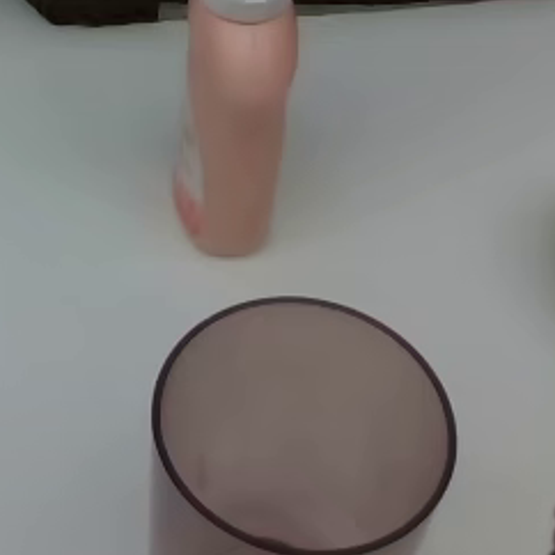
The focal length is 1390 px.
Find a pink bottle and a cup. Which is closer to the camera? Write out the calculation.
Pink bottle: at (241, 14), depth: about 40.7 cm
Cup: at (303, 425), depth: about 36.9 cm
Comparison: 36.9 < 40.7
Closer: cup
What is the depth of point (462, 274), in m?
0.468
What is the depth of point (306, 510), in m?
0.390
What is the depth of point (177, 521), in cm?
31.9
